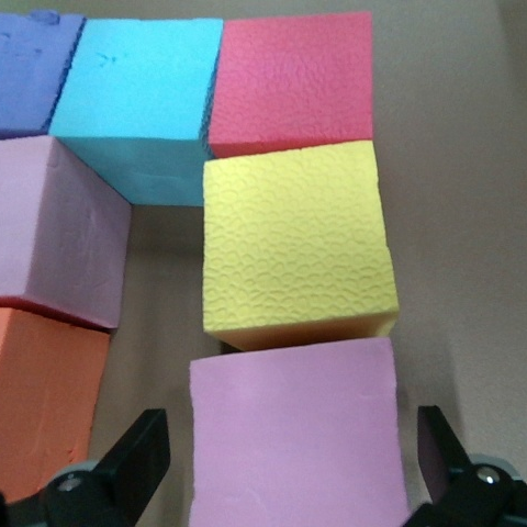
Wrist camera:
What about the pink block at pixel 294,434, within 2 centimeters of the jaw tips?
No.
